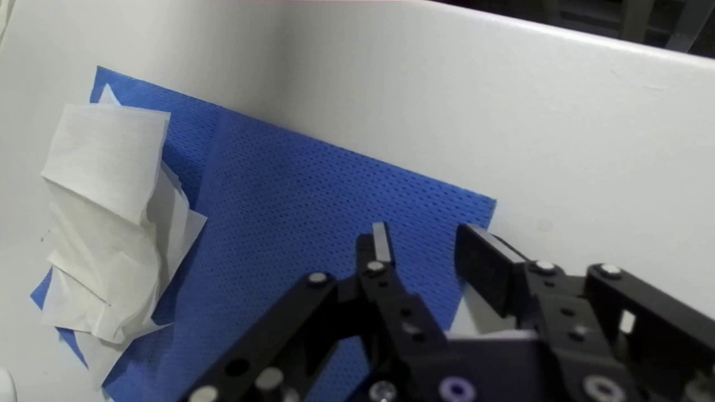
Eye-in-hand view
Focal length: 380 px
1. distance from camera to the surface at [697, 230], in inches? Roughly is fine. Say it as you would aloud.
Five inches
2. The surface at [60, 296] — depth, in inches? Roughly is fine. Say it as you would aloud.
Thirteen inches
3. Find the distance between the worktop at [564, 134] and the camera. Give it in inches. Roughly is fine. Say it as you would aloud.
Six inches
4. I'm trying to figure out if the surface at [30, 92] or the surface at [467, 48] is closer to the camera. Which?
The surface at [467, 48]
5. Give me the range from the camera to the surface at [351, 135]. Give it in inches. Roughly is fine. Say it as you would aloud.
Eight inches
6. What depth does the camera see the surface at [373, 129] at, in inches? Roughly is fine. Say it as you would aloud.
Eight inches
